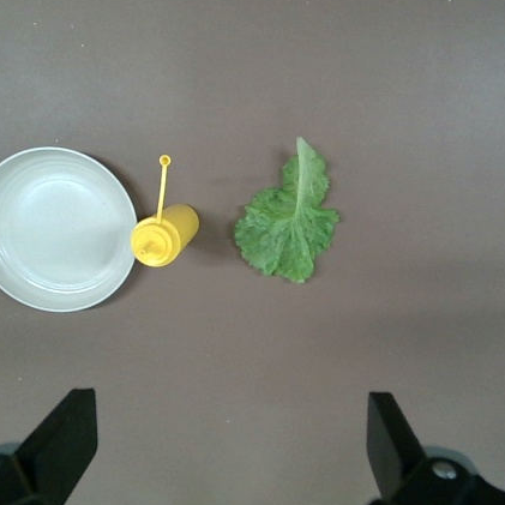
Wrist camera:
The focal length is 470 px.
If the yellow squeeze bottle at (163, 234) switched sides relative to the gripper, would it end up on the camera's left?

no

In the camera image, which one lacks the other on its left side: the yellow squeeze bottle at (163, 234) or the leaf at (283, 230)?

the yellow squeeze bottle

